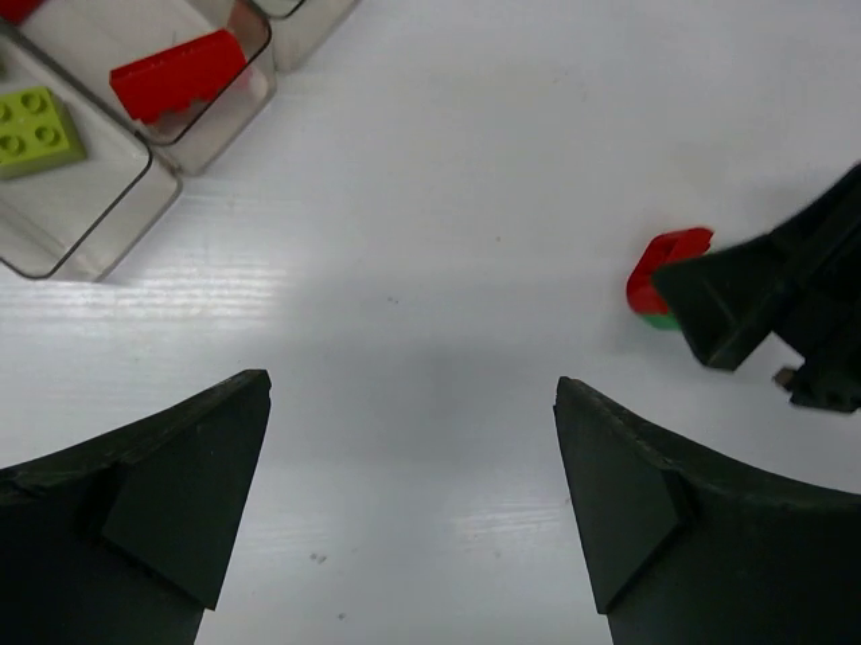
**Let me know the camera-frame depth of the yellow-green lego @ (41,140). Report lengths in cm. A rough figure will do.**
About 25 cm from the camera.

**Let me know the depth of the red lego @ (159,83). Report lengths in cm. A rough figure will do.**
About 25 cm from the camera.

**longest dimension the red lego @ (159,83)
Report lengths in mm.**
About 62 mm, I think.

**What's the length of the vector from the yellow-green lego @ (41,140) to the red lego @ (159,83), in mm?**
Just about 64 mm.

